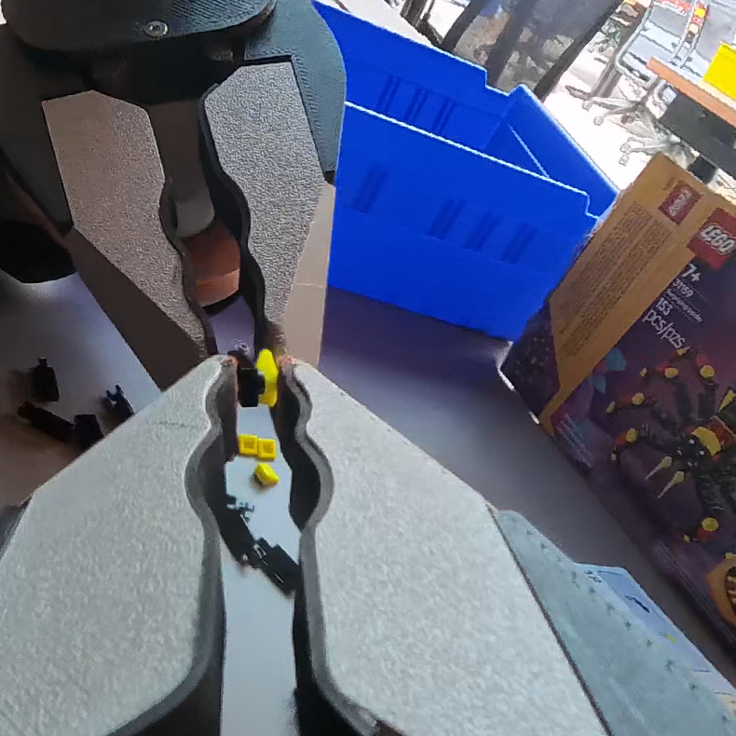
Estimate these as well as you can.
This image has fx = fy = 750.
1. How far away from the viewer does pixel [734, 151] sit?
~238.1 centimetres.
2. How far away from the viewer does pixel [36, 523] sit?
~8.6 centimetres.
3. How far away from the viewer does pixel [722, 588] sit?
~34.4 centimetres.
